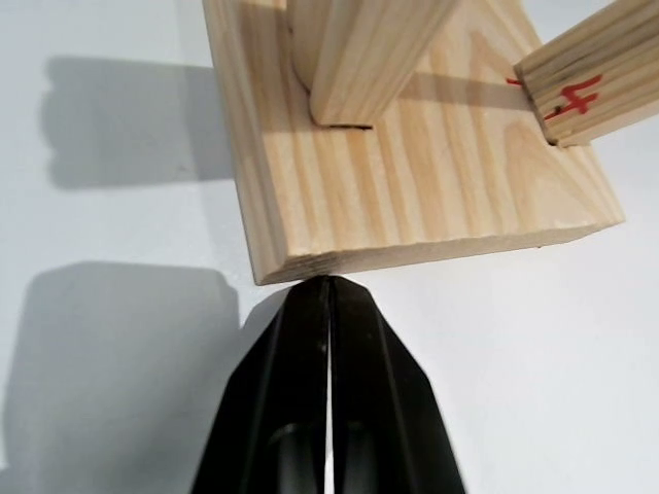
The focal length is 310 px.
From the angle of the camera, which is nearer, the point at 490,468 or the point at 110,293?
the point at 110,293

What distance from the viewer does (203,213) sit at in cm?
9.3

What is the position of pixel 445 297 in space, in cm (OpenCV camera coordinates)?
(4.3, 1.2, 11.5)

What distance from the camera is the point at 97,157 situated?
0.287 ft

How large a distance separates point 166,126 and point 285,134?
0.045 metres

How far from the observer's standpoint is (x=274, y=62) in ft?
0.266

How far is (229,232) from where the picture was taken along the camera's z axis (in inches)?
3.70

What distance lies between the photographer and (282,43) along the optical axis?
8.3cm

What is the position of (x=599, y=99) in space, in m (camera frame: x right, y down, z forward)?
(0.092, -0.056, 0.105)

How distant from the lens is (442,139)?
0.320 feet

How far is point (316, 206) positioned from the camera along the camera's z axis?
7.5cm

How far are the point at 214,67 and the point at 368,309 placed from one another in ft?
0.305

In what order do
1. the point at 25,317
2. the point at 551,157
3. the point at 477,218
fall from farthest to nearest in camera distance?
the point at 551,157 > the point at 477,218 > the point at 25,317

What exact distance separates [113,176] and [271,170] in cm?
4.9

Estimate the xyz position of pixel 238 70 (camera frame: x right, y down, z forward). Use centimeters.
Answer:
(-2.4, -5.2, 8.3)

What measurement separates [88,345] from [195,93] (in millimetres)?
81

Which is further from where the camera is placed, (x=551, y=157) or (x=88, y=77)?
(x=551, y=157)

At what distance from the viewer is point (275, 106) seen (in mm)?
78

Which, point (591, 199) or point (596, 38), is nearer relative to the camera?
point (596, 38)

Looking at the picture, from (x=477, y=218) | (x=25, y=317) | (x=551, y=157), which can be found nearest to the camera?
(x=25, y=317)

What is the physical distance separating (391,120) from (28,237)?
0.101 meters

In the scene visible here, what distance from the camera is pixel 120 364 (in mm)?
78

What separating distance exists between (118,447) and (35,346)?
0.102ft
